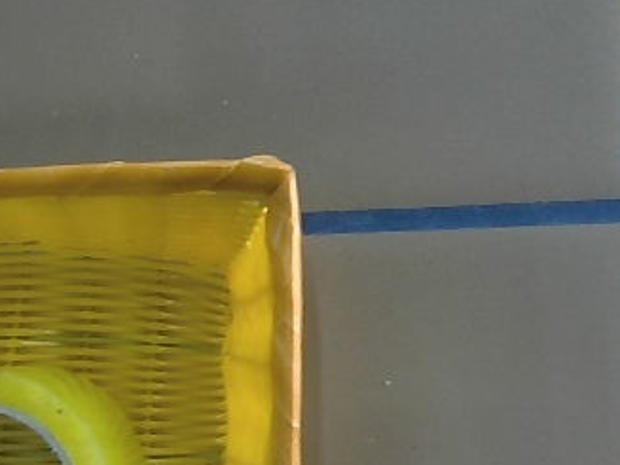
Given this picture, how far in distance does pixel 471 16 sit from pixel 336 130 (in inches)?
3.03

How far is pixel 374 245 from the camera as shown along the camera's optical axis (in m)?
0.382

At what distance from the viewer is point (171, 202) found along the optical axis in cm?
33.7

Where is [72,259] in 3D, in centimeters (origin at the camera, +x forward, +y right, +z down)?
(38.9, -10.5, 1.2)

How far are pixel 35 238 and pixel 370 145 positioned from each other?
0.497ft

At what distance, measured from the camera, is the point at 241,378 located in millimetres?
364

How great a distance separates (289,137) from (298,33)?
0.156 feet

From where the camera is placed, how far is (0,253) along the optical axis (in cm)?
39.2

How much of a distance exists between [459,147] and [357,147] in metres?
0.045

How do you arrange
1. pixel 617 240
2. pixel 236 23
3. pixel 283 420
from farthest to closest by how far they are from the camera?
pixel 236 23
pixel 617 240
pixel 283 420

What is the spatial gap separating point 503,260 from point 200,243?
129 millimetres

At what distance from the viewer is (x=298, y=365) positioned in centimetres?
31.9

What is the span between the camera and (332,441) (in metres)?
0.378

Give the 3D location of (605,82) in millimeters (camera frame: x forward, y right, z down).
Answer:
(374, 126, -64)

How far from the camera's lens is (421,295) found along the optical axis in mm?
378

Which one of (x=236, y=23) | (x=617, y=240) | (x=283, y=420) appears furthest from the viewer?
(x=236, y=23)

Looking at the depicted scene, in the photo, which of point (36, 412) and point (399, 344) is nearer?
point (36, 412)

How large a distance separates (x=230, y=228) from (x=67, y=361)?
4.01 inches

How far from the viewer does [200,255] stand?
37.4 centimetres

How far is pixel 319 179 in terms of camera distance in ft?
1.270

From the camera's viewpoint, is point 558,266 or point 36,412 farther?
point 558,266

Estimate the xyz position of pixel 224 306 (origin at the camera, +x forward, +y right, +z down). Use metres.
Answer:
(0.380, -0.037, 0.032)

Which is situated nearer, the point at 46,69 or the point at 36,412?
the point at 36,412
